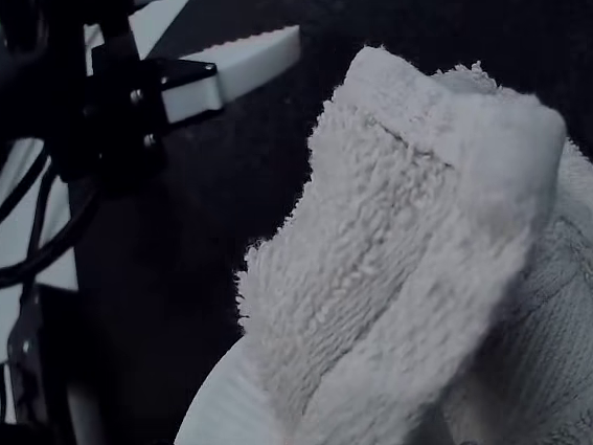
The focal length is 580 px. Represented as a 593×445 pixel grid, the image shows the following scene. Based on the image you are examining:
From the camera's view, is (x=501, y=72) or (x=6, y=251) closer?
(x=501, y=72)

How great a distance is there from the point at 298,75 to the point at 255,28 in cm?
6.1

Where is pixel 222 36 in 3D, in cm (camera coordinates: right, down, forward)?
(-4.6, -11.6, 34.0)

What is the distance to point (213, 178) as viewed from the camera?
1.008 ft

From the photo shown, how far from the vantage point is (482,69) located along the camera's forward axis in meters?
0.199

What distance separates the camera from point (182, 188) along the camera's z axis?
0.328m

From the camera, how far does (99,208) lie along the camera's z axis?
0.410 metres

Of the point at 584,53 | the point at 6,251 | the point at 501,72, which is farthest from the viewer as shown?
the point at 6,251

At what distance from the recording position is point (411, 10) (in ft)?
0.760

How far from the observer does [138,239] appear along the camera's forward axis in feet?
1.161

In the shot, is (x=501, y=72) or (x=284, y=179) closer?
(x=501, y=72)

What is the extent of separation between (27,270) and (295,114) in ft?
0.597

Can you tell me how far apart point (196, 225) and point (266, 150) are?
0.062 m

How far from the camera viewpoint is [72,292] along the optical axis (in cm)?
40.8

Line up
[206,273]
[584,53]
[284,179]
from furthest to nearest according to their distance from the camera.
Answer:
[206,273] > [284,179] > [584,53]

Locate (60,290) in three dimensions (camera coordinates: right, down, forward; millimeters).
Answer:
(-179, 50, 400)

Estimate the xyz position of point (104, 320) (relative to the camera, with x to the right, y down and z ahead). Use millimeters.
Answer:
(-131, 66, 368)

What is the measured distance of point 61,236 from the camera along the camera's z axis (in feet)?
1.043

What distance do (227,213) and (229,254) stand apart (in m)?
0.023

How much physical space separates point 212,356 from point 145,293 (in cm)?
7.9

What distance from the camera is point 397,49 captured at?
0.232m

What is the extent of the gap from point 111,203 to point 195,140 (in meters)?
0.105

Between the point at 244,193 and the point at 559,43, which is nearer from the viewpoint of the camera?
the point at 559,43
